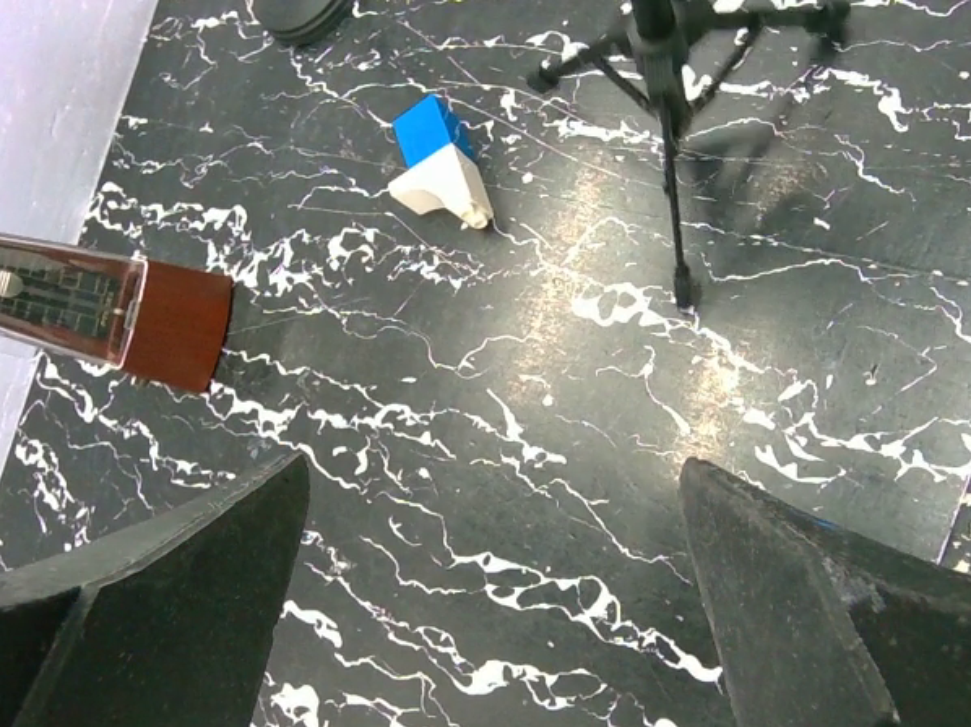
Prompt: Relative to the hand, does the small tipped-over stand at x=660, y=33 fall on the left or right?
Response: right

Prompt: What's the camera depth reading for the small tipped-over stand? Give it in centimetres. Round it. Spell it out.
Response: twenty-two centimetres

